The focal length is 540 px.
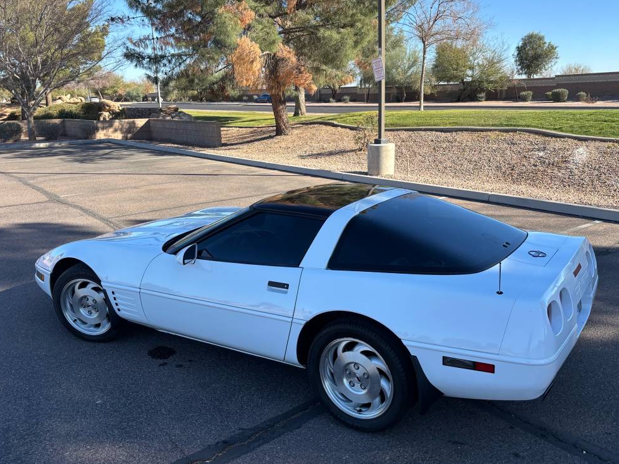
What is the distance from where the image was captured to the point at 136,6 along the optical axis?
1885 cm

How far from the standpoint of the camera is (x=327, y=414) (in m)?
3.38

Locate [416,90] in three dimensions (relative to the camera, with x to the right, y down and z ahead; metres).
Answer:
(10.85, -14.41, 54.42)

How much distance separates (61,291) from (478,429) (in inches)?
131

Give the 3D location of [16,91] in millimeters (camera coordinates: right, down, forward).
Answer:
(-12769, -6143, 24181)

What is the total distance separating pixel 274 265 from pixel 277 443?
1.05 metres

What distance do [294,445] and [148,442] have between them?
2.73 ft

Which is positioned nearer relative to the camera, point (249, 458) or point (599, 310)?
point (249, 458)

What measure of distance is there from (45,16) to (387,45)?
2056 cm

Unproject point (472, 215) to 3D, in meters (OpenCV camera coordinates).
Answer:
(1.20, -0.12, 3.94)

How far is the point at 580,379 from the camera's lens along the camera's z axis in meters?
3.60

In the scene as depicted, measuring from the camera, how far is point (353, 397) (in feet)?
10.5

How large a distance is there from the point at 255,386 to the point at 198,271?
2.86 feet

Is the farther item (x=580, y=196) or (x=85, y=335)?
(x=580, y=196)

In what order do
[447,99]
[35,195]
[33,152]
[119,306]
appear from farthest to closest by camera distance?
[447,99] → [33,152] → [35,195] → [119,306]

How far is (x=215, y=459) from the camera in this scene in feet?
9.81

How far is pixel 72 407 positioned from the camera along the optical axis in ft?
11.6

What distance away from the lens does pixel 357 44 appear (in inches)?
745

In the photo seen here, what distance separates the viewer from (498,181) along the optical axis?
11161 millimetres

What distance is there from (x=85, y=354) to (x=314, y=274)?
2.11m

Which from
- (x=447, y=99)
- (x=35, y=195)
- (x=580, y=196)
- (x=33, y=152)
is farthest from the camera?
(x=447, y=99)

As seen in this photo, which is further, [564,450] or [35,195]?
[35,195]

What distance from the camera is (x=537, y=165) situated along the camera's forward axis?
450 inches
